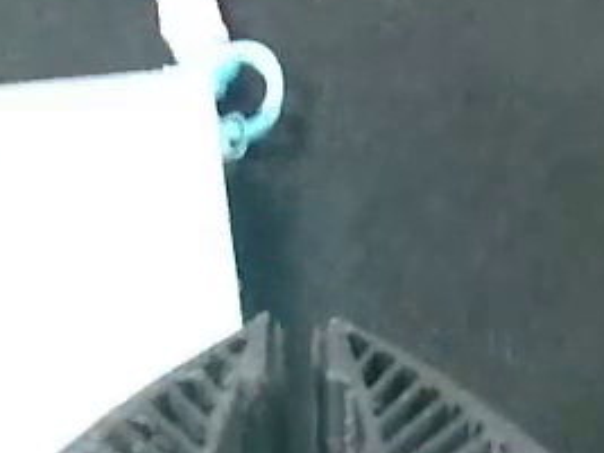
What's the range from the camera to point 87,23?
a) 9.9 in b) 4.8 in
a
What's the range from the camera to point 392,150?
a) 6.1 in b) 9.1 in
b
What's the range from the camera to point 415,436?
a) 18.7 in b) 9.0 in c) 2.1 in d) 4.3 in
d
What's the range from the camera to point 591,368?
a) 14.5 in b) 8.0 in c) 4.4 in
b
What's the range from the camera to point 510,363?
a) 12.4 in b) 8.0 in c) 5.1 in
b
